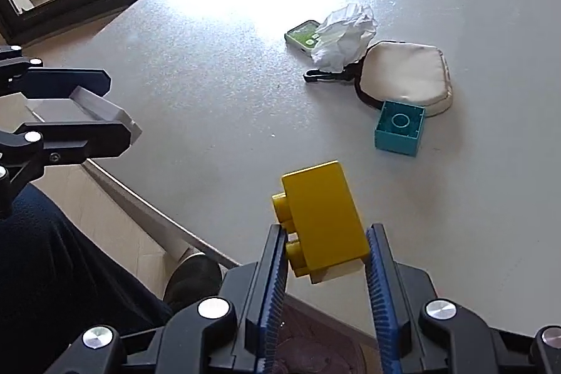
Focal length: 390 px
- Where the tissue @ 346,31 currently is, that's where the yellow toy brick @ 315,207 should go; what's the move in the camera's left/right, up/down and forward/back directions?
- right by 2.1 centimeters, up by 10.8 centimeters and forward by 18.7 centimeters
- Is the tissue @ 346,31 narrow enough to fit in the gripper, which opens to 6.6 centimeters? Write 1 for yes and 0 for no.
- 1
